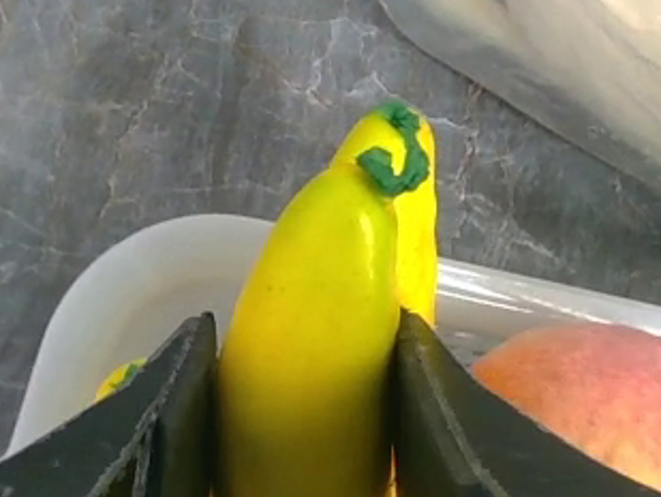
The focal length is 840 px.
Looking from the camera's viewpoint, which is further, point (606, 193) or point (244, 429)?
point (606, 193)

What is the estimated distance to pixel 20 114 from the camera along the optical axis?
11.15 inches

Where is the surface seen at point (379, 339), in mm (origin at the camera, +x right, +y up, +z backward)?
(7, -13, -125)

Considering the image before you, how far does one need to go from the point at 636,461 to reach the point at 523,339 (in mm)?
36

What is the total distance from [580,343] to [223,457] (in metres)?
0.074

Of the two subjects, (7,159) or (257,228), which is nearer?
(257,228)

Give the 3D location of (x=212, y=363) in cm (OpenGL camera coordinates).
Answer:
(-1.8, -1.7, -12.7)

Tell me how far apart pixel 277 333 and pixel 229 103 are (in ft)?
0.620

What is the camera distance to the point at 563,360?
157 millimetres

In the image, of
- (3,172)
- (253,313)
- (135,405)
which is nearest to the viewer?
(135,405)

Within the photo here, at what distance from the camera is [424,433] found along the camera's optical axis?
0.323 feet

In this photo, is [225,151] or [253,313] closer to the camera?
[253,313]

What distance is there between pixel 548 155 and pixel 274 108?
0.343ft

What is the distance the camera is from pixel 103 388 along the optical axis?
0.577 feet

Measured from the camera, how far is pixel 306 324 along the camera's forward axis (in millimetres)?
121

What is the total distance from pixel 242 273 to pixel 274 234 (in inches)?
2.41

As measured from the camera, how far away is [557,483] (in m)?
0.078

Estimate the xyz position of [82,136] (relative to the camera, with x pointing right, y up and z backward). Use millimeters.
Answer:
(-85, 39, -286)

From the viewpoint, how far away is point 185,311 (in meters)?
0.190

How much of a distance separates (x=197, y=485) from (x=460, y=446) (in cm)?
4.3

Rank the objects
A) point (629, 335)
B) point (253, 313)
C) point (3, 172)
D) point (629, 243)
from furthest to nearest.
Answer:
1. point (629, 243)
2. point (3, 172)
3. point (629, 335)
4. point (253, 313)

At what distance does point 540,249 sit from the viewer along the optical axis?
312mm

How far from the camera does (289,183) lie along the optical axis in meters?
0.298
